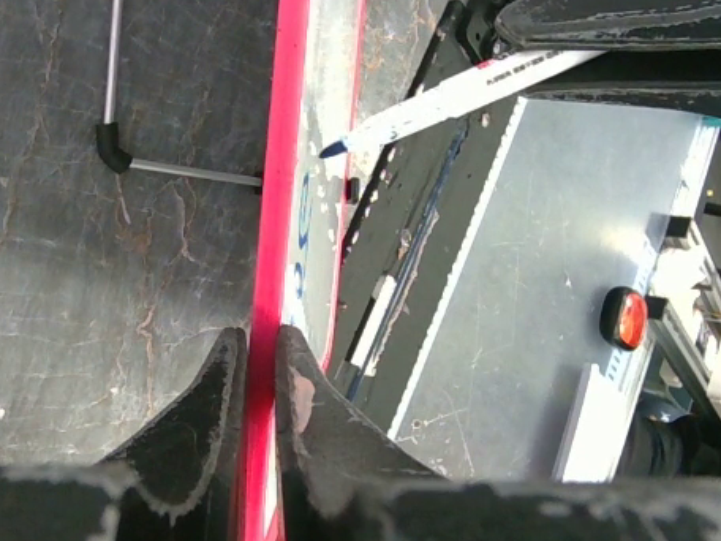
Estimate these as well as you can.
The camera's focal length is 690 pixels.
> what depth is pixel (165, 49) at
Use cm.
Around 33.7 cm
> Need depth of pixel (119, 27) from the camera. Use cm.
Around 31.6 cm
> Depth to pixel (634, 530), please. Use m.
Around 0.036 m
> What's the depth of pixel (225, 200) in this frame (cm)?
Around 37.8 cm
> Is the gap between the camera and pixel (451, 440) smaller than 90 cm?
Yep
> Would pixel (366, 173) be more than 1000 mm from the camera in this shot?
Nope
